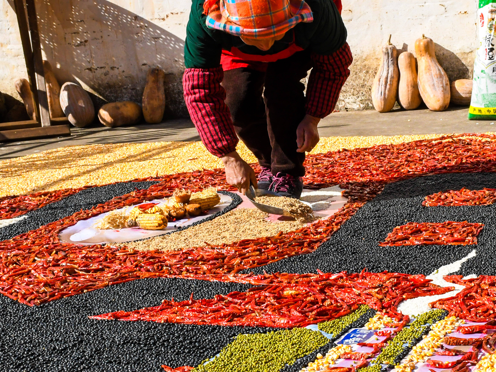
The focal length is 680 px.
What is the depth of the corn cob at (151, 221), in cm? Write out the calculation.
Opposite edges: (136, 221), (167, 221)
Actual span ≈ 15.1 cm
Apparent span = 167 − 136 = 31 px
Depth = focal length × actual span / apparent span = 680 × 15.1 / 31 = 331.2 cm
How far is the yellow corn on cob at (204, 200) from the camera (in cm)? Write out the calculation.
Opposite edges: (189, 203), (218, 193)
Actual span ≈ 16.1 cm
Apparent span = √((218 − 189)² + (203 − 193)²) = 31 px
Depth = focal length × actual span / apparent span = 680 × 16.1 / 31 = 353.2 cm
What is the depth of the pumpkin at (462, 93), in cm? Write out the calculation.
Opposite edges: (461, 78), (461, 105)
Actual span ≈ 28.8 cm
Apparent span = 105 − 78 = 27 px
Depth = focal length × actual span / apparent span = 680 × 28.8 / 27 = 725.3 cm
